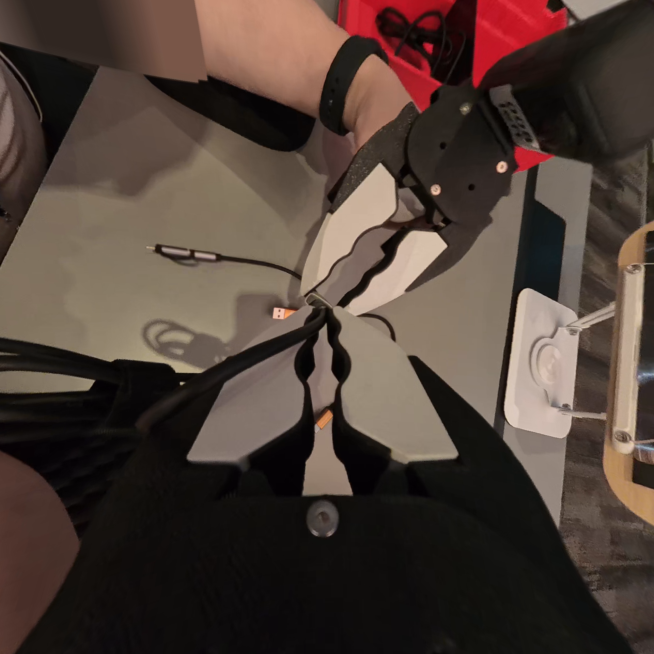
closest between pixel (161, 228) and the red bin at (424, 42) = pixel (161, 228)
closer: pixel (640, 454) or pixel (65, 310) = pixel (65, 310)
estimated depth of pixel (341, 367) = 99 mm
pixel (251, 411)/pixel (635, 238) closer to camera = pixel (251, 411)
